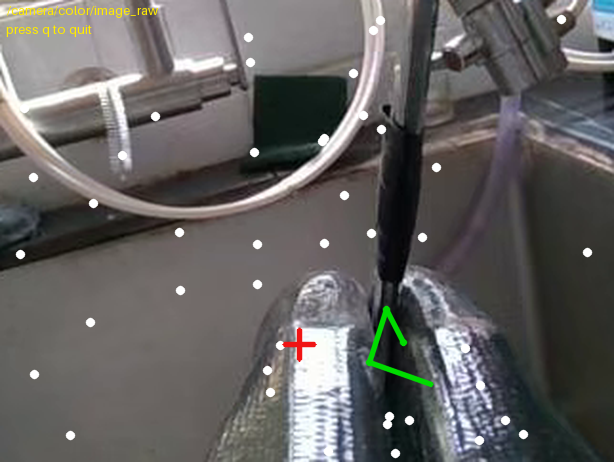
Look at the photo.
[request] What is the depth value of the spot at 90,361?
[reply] Roughly 0.474 m
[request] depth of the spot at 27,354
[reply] Roughly 0.466 m
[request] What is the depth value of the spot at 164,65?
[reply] Roughly 0.446 m
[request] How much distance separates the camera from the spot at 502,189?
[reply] Roughly 0.484 m
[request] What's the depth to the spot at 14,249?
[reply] Roughly 0.448 m
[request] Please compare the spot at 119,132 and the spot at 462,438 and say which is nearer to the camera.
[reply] The spot at 462,438
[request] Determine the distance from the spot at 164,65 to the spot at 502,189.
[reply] Roughly 0.221 m
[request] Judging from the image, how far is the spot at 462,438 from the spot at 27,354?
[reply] Roughly 0.446 m
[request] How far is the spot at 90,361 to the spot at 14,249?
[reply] Roughly 0.084 m
